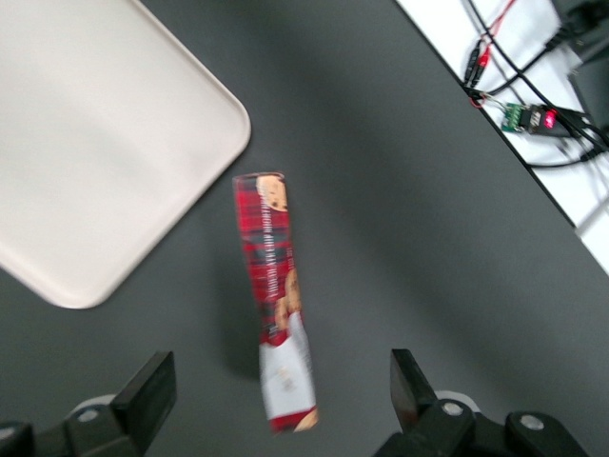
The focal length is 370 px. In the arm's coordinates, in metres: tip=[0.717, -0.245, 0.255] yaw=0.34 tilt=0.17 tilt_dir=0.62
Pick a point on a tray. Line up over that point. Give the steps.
Tray: pixel (96, 143)
Going straight down, the gripper lands at: (261, 272)
Gap right in the picture: about -0.155 m
Gap up in the picture: about 0.120 m
Picture right, in the arm's axes = (cos(yaw), sin(yaw)) = (cos(0.34), sin(0.34)) = (0.943, 0.333)
Picture up, in the arm's axes = (-sin(yaw), cos(yaw)) = (-0.333, 0.943)
Move = gap right * picture right + gap up * picture up = -0.155 * (0.943, 0.333) + 0.120 * (-0.333, 0.943) = (-0.186, 0.062) m
Target = tip + move = (0.717, -0.245) + (-0.186, 0.062) = (0.531, -0.183) m
Length of the move = sqrt((-0.186)^2 + 0.062^2) = 0.196 m
Already lined up (within 0.02 m)? 0.196 >= 0.02, so no
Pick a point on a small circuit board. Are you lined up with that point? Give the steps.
Small circuit board: pixel (533, 116)
Going straight down, the gripper lands at: (261, 272)
Gap right in the picture: about 0.317 m
Gap up in the picture: about 0.150 m
Picture right, in the arm's axes = (cos(yaw), sin(yaw)) = (cos(0.34), sin(0.34)) = (0.943, 0.333)
Picture up, in the arm's axes = (-sin(yaw), cos(yaw)) = (-0.333, 0.943)
Move = gap right * picture right + gap up * picture up = 0.317 * (0.943, 0.333) + 0.150 * (-0.333, 0.943) = (0.249, 0.247) m
Target = tip + move = (0.717, -0.245) + (0.249, 0.247) = (0.966, 0.002) m
Length of the move = sqrt(0.249^2 + 0.247^2) = 0.351 m
Lined up (within 0.02 m)? 0.351 >= 0.02, so no
